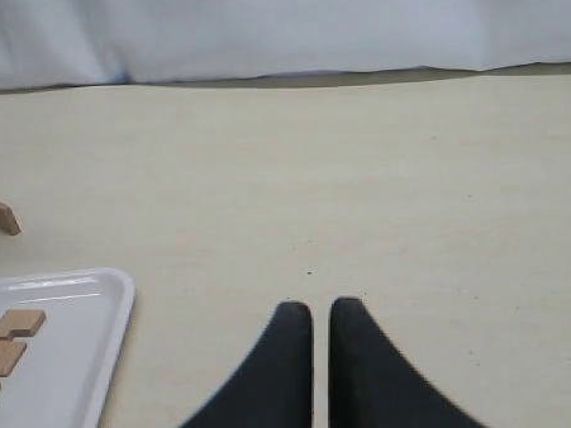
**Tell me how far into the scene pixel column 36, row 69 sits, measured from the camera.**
Somewhere near 71.5 centimetres.

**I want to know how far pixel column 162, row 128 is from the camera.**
Maybe 61.6 centimetres.

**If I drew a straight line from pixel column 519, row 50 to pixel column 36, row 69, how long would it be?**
I'd say 52.9 centimetres.

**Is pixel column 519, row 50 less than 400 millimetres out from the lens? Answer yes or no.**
No

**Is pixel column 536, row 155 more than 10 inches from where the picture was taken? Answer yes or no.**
Yes

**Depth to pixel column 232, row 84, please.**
Approximately 69.5 centimetres.

